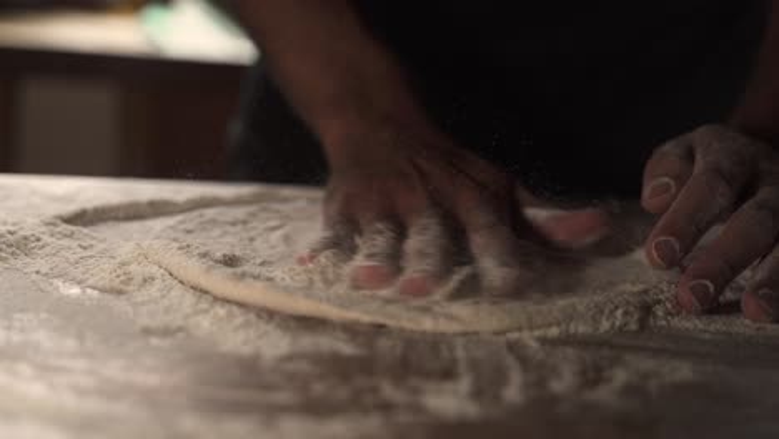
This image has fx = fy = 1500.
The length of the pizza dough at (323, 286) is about 29cm.
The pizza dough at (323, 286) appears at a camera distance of 81cm.
